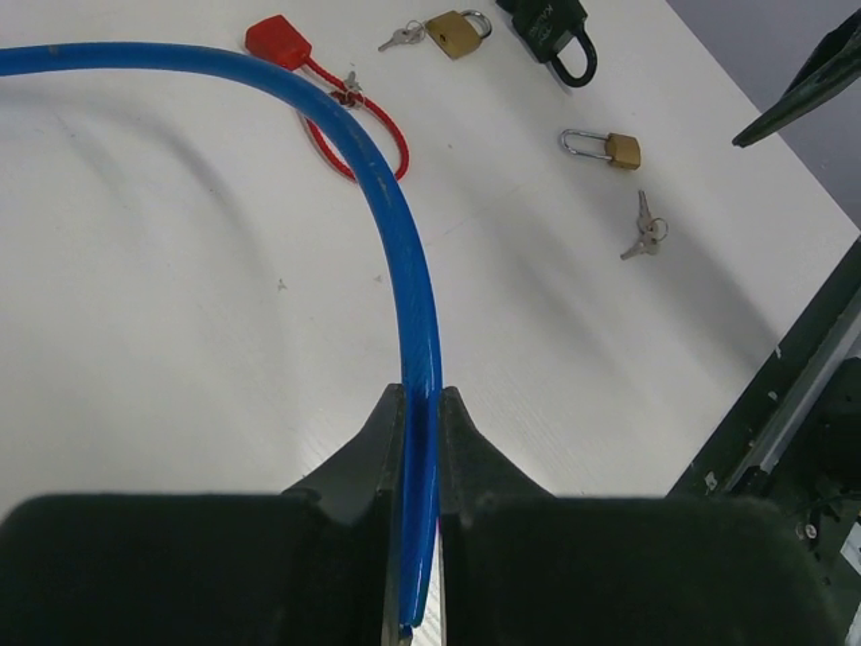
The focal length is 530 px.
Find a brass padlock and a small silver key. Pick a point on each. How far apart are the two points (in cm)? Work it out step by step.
Brass padlock: pixel (620, 147), depth: about 44.2 cm
Small silver key: pixel (410, 34), depth: about 41.4 cm
Offset in the image plane: about 19.5 cm
Depth offset = 44.2 - 41.4 = 2.8 cm
Distance = sqrt(offset in the image plane^2 + depth offset^2) = sqrt(19.5^2 + 2.8^2) = 19.7 cm
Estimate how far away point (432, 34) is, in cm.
42.2
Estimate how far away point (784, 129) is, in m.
0.591
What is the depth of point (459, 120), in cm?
40.6
